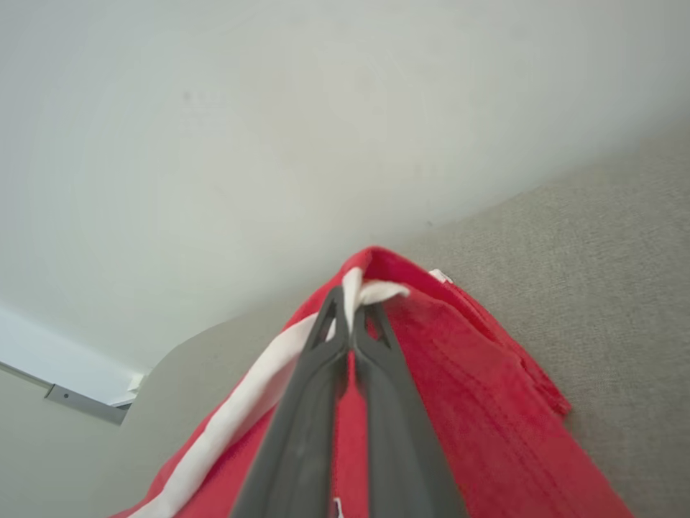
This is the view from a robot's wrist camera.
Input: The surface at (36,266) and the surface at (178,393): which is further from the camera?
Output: It's the surface at (36,266).
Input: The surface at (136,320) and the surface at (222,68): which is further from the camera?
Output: It's the surface at (136,320).
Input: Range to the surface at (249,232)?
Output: I'd say 0.574 m.
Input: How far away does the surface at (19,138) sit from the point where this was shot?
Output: Estimated at 0.538 m.
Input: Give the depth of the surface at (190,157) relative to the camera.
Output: I'd estimate 0.506 m.
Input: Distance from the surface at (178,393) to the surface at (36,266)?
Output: It's about 0.469 m.
